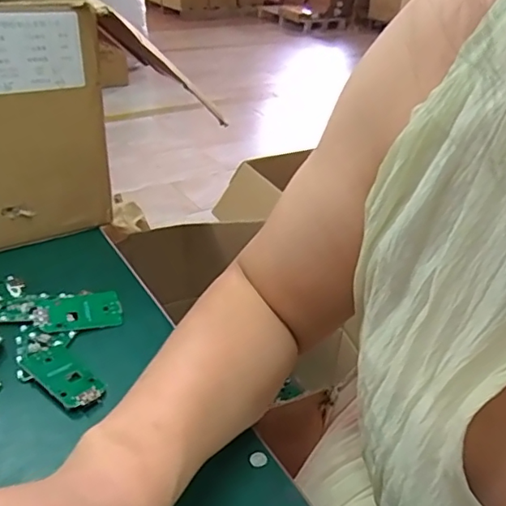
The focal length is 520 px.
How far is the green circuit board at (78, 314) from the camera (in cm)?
41.0
